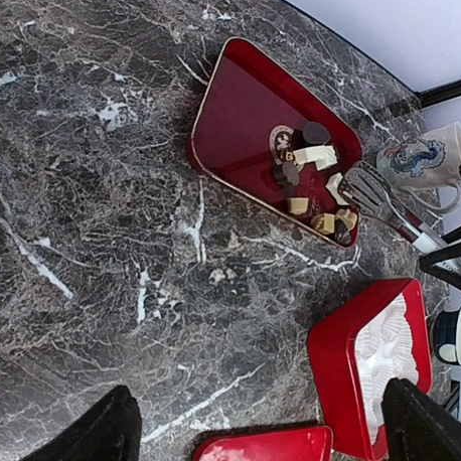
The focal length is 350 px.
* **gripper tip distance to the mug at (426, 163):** 44.5 cm
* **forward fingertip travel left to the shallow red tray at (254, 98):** 31.2 cm
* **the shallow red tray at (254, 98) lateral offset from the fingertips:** left by 0.5 cm
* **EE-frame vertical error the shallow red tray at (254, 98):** up by 6.3 cm
